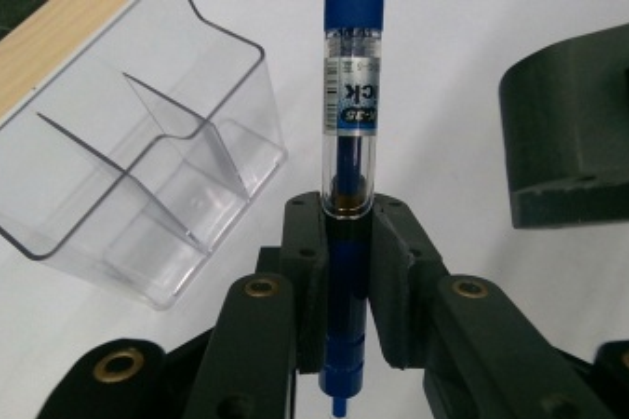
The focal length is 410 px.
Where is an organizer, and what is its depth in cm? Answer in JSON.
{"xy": [97, 213], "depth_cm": 14.6}
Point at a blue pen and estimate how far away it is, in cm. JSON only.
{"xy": [339, 190], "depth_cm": 10.0}
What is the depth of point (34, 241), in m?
0.160
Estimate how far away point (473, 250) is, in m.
0.230
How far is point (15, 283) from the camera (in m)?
0.245
